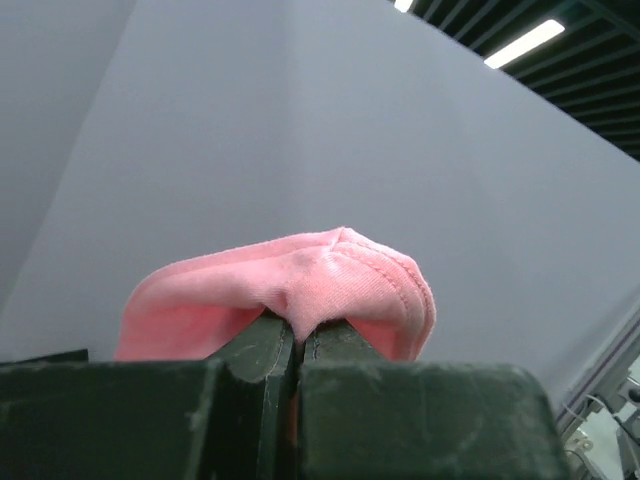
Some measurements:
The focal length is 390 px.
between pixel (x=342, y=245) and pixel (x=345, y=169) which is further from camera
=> pixel (x=345, y=169)
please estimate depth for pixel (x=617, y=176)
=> 64.6 centimeters
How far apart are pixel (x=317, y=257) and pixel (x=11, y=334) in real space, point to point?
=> 94.7 centimeters
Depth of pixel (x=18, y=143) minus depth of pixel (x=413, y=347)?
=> 46.0 centimeters
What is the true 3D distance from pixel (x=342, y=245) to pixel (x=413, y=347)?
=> 3.9 centimeters
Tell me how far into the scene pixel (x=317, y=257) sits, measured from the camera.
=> 10.9 centimeters
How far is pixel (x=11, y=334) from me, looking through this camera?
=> 78.9 centimeters
